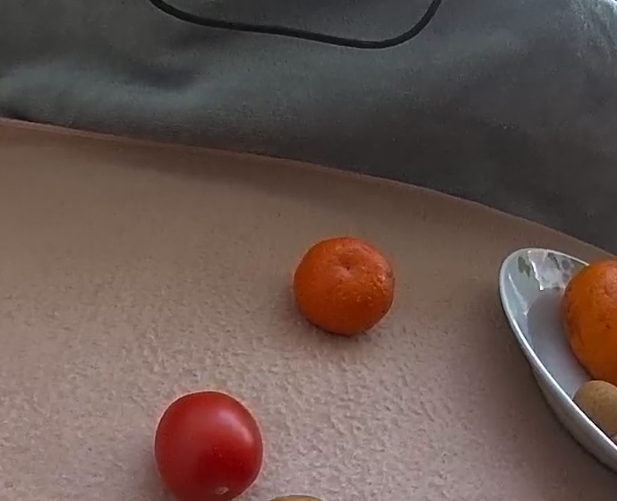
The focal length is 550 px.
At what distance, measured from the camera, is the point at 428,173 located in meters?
0.334

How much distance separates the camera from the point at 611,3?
0.290m

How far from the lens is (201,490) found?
0.136 metres

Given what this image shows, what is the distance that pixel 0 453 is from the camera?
0.133 m

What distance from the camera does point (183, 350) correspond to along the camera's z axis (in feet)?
0.625

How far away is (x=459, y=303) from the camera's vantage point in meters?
0.276

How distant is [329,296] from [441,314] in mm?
76

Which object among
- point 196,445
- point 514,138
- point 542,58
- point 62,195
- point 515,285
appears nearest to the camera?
point 196,445

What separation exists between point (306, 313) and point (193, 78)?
145mm

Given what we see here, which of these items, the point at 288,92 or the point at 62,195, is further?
the point at 288,92

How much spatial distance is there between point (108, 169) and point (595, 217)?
0.338 meters

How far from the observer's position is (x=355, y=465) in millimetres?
172

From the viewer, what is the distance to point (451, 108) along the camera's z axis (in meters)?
0.299

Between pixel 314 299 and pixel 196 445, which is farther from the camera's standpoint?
pixel 314 299

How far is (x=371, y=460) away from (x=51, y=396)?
109mm

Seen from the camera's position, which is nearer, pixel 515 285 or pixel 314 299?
pixel 314 299

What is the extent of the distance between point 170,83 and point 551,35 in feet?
0.695

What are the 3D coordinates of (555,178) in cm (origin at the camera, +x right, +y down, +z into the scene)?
(16.7, -5.7, 35.2)

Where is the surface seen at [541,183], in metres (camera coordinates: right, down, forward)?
(0.157, -0.053, 0.354)

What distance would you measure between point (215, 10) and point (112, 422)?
0.671 ft

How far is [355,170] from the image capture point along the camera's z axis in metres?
0.324

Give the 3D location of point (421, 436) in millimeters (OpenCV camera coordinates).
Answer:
(43, 68, 193)

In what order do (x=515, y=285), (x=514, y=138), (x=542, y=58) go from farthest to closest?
(x=514, y=138), (x=542, y=58), (x=515, y=285)
